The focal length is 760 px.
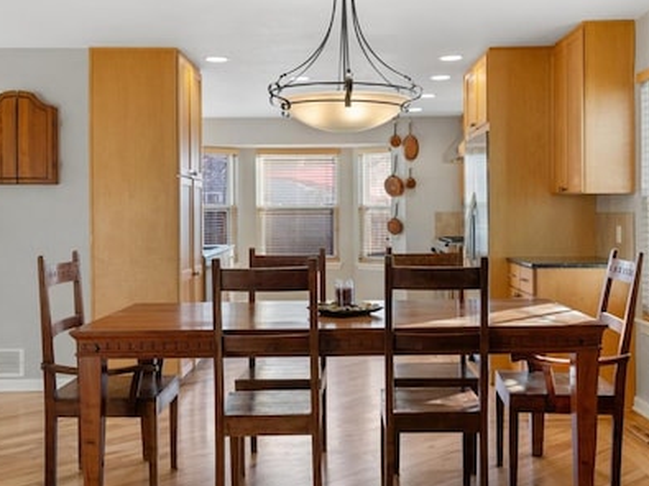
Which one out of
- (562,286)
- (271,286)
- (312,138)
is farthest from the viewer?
(312,138)

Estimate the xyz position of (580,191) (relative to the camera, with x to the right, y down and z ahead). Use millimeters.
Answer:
(1566, -317, 4599)

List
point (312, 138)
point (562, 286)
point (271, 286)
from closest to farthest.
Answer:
point (271, 286) < point (562, 286) < point (312, 138)

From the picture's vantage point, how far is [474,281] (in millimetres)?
2766

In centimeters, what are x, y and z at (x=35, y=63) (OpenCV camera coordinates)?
(-200, -124, 526)

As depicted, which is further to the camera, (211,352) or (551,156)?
(551,156)

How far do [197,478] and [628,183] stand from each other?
2.97m

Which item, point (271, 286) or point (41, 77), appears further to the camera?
point (41, 77)

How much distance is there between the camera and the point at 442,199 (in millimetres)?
8711

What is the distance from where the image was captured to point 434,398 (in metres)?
3.13

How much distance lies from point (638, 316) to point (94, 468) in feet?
10.5

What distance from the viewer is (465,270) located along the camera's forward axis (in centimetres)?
274

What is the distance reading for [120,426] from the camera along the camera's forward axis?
4399mm

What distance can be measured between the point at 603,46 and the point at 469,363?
212cm

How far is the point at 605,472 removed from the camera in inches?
138

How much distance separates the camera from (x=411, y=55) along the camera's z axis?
5481 millimetres

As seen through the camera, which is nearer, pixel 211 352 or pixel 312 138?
pixel 211 352

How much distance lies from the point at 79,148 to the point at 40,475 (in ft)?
7.97

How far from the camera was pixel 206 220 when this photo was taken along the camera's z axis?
9.01 m

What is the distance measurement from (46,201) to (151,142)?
2.79 ft

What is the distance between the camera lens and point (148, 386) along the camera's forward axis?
3.22 meters

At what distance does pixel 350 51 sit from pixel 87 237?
2277 millimetres

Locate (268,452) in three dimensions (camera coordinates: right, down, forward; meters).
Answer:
(-0.28, 1.04, 3.86)
